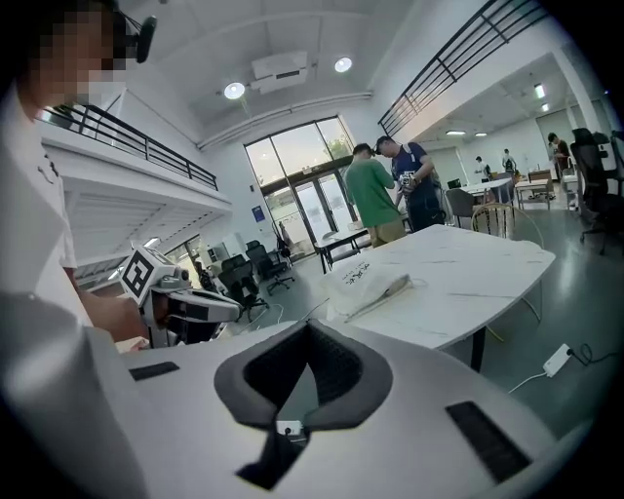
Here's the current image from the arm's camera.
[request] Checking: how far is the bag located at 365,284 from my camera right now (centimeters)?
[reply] The bag located at 365,284 sits about 44.7 cm away.
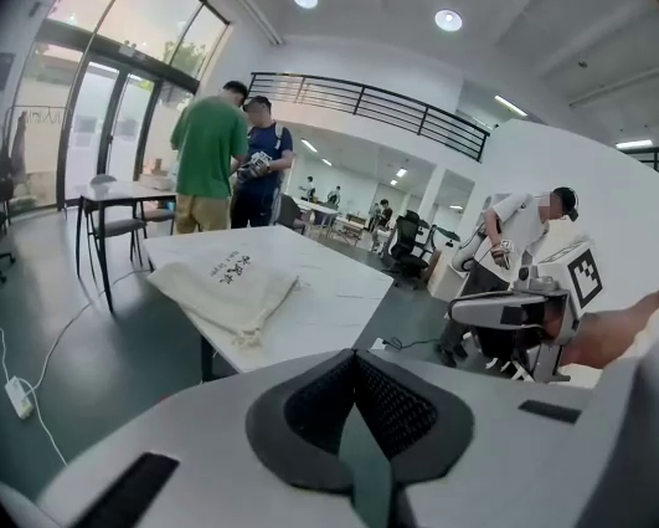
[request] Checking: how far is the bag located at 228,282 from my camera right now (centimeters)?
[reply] The bag located at 228,282 sits about 40.8 cm away.
